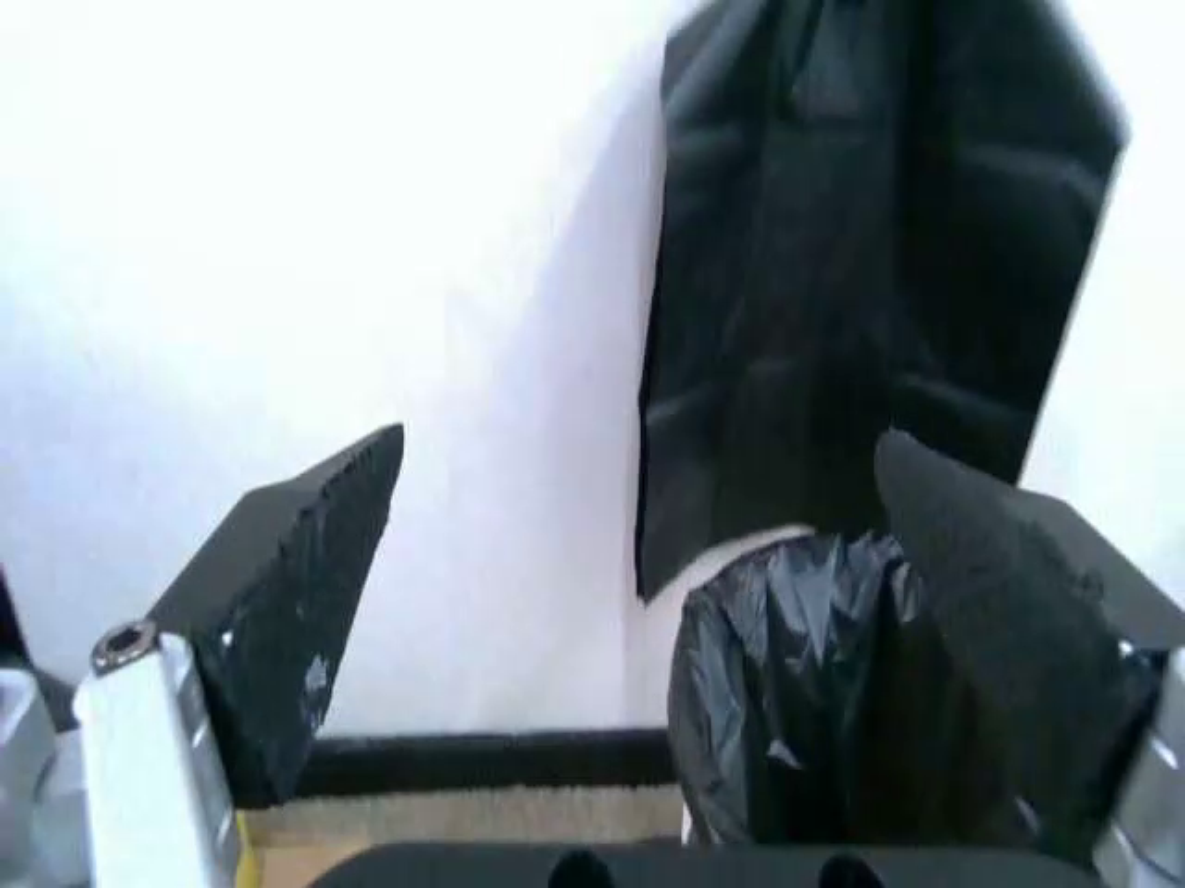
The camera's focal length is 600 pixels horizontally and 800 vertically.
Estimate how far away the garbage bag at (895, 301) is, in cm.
37.3
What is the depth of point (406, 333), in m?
0.419
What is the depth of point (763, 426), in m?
0.436
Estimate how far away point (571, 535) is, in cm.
48.2
